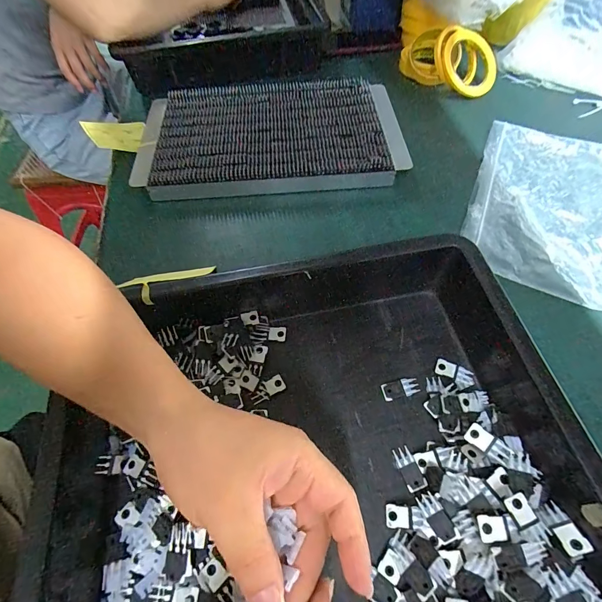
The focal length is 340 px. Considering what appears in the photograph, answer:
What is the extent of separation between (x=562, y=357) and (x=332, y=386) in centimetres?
23.6

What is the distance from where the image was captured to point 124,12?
1.903ft

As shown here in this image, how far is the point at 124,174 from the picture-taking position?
514 mm

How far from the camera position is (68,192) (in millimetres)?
927

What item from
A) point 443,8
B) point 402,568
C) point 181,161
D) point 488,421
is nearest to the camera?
point 402,568

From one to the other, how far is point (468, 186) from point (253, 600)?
19.98 inches

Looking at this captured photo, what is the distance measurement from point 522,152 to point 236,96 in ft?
1.46

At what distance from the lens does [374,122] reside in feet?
1.68

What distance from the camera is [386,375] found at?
330mm

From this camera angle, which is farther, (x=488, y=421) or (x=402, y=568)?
(x=488, y=421)

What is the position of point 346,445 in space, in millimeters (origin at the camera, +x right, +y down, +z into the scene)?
(40, 127, 304)

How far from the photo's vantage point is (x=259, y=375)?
0.33 m

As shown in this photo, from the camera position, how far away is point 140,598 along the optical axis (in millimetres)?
245

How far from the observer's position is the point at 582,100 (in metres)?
0.59

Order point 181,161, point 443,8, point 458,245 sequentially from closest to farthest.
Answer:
point 458,245, point 181,161, point 443,8

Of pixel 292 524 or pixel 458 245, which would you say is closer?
pixel 292 524

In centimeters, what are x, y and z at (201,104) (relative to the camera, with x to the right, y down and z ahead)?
(-15.8, -31.3, 55.0)

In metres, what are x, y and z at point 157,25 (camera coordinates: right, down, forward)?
(-0.267, -0.512, 0.641)

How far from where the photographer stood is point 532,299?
378 mm

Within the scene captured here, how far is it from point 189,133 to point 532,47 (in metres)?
0.66

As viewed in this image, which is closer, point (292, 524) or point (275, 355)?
point (292, 524)

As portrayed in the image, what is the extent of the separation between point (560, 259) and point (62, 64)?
0.90 metres

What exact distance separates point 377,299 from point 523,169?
1.058 feet
